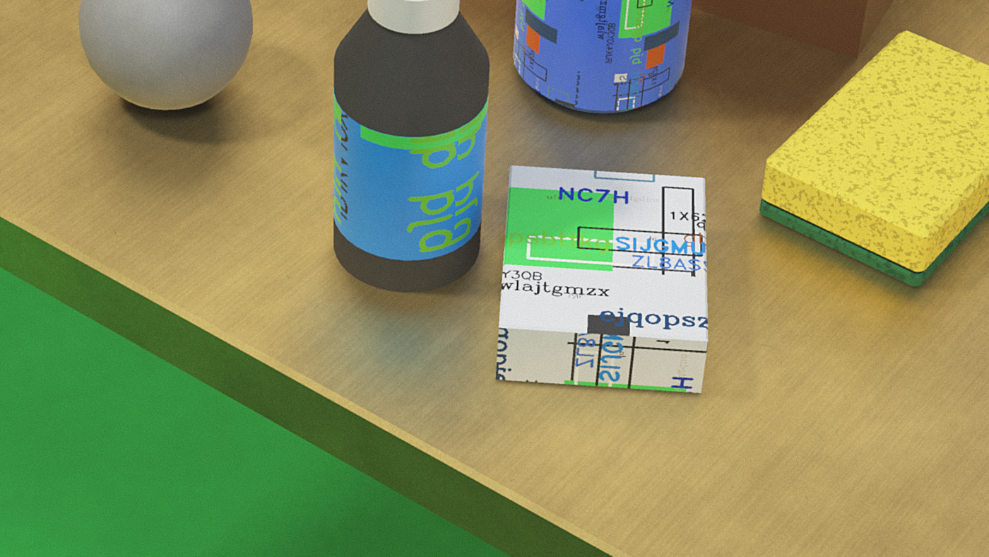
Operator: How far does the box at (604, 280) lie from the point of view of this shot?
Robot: 85.9 cm
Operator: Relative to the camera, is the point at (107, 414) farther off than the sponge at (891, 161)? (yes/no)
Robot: yes
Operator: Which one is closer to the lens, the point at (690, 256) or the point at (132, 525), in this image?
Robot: the point at (690, 256)
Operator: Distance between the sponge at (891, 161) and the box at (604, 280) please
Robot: 12.5 cm
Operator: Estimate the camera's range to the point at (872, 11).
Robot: 99.9 cm
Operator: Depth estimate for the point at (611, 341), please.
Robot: 84.2 cm
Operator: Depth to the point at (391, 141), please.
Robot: 84.4 cm
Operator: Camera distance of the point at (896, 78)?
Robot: 95.0 cm
